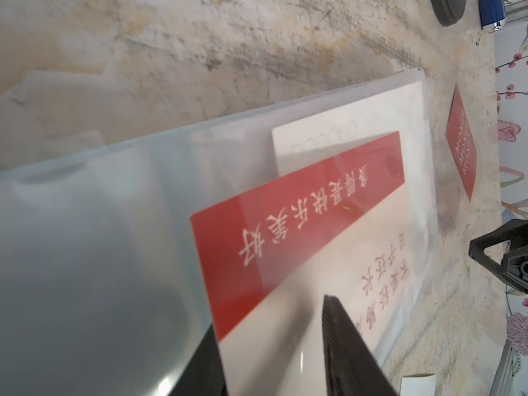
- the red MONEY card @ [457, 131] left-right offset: right: 23.7 cm
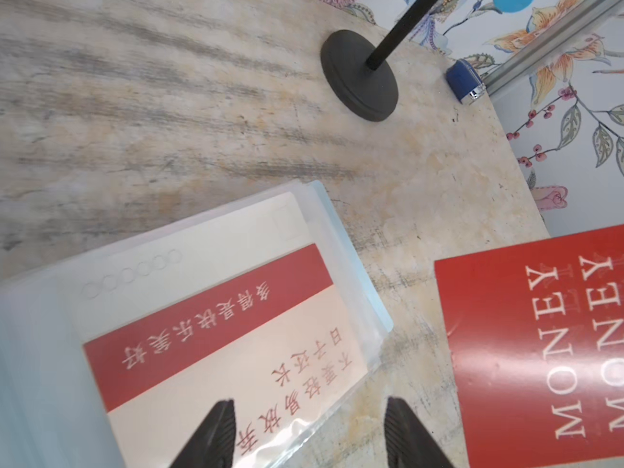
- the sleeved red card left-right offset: right: 12.0 cm
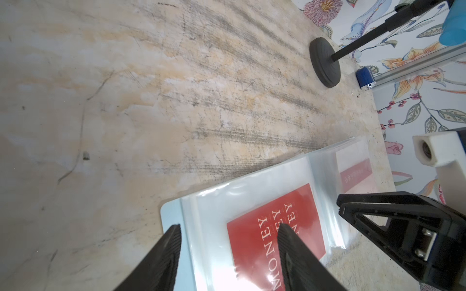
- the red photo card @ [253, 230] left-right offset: right: 2.3 cm
